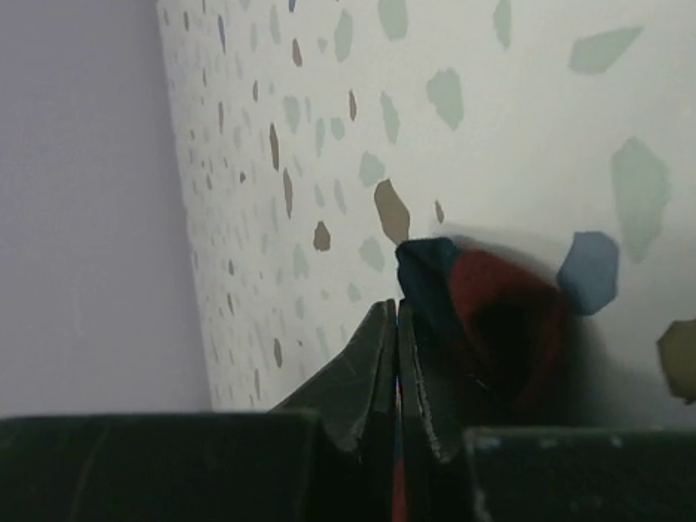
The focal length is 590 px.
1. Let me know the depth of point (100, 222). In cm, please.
I'd say 61.5 cm.
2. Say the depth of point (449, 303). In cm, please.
12.2 cm, roughly.
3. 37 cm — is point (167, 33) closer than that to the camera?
No
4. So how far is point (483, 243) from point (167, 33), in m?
Roughly 0.492 m.
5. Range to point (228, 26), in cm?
29.8 cm or so.
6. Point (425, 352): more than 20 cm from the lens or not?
No
